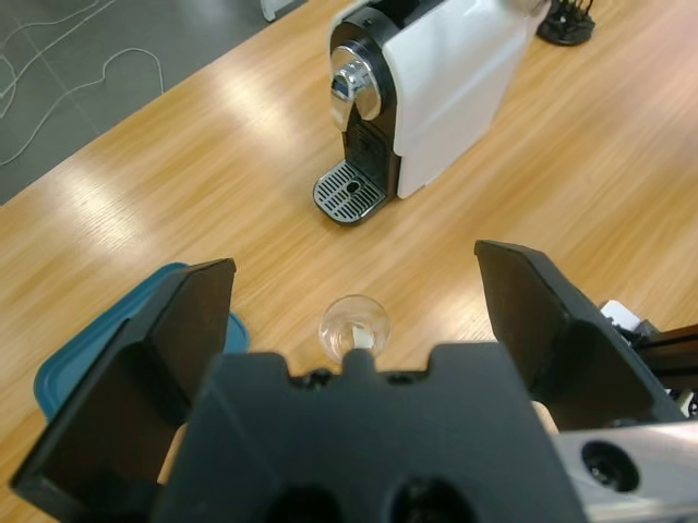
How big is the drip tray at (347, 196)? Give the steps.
True size ≈ 7.4 cm
Opposite edges: (328, 214), (366, 176)
Size in the image = √((366 − 328)² + (214 − 176)²) = 54 px
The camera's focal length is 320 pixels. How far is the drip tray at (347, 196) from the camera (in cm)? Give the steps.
Depth = focal length × true size / size in the image = 320 × 7.4 / 54 = 43.9 cm
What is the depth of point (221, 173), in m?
0.480
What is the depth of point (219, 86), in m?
0.532
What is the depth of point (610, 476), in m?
0.047
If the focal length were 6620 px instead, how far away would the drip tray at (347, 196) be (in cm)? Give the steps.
Depth = focal length × true size / size in the image = 6620 × 7.4 / 54 = 907.2 cm
